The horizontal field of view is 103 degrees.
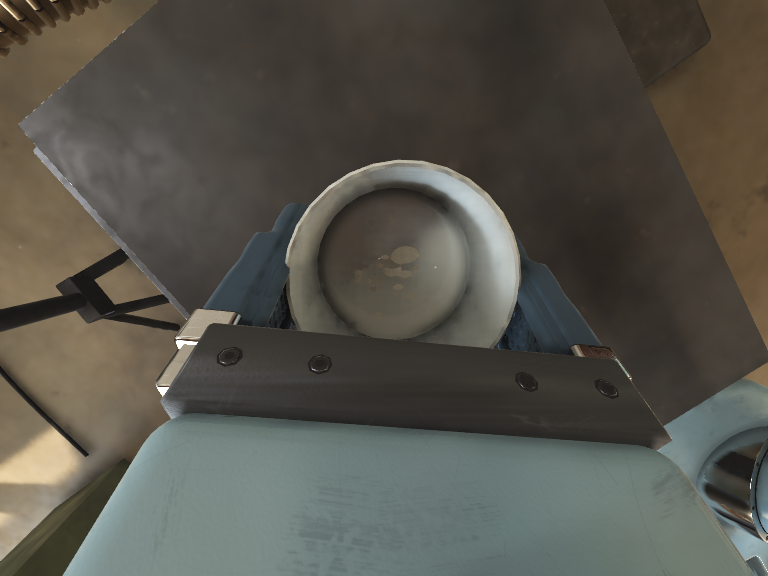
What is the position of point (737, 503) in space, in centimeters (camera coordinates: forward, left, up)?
(42.2, -48.8, -29.8)

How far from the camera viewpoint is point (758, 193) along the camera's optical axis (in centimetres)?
84.3

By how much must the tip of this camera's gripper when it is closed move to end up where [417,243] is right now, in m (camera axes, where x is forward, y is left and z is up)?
(0.000, -0.010, -0.001)

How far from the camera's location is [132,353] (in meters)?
0.857

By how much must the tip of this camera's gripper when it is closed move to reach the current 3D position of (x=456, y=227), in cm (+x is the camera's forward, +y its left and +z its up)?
(-0.1, -2.9, 0.7)

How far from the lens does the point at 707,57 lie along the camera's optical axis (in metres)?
0.769

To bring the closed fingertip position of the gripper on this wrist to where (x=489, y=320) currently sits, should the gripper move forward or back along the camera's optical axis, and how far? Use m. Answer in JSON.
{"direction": "back", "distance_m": 0.029}

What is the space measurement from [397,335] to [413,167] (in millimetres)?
89

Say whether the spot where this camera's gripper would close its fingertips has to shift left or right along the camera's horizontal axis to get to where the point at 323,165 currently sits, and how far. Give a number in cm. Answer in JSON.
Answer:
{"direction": "left", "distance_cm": 5.0}

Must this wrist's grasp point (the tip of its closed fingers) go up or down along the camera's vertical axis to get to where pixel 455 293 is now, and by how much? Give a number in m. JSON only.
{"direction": "down", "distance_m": 0.026}

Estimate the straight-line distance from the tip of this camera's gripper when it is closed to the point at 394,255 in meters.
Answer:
0.008

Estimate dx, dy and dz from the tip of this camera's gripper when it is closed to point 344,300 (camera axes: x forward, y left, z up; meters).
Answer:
(0.005, 0.027, -0.030)

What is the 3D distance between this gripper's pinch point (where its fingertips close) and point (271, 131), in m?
0.135

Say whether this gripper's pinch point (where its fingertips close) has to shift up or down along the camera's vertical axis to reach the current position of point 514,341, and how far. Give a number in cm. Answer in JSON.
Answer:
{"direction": "down", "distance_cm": 4.3}

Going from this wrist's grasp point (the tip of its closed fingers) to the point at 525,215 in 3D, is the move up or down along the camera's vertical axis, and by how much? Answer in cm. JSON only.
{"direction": "up", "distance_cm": 3.2}

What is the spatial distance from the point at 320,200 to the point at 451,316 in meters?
0.090

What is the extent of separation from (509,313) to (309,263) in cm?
8.4

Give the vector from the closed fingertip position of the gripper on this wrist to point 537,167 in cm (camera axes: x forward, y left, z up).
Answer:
(7.3, -10.6, 6.5)

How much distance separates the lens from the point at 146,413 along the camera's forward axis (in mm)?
894

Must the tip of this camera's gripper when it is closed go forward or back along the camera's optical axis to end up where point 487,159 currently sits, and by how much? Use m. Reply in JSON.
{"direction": "forward", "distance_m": 0.071}
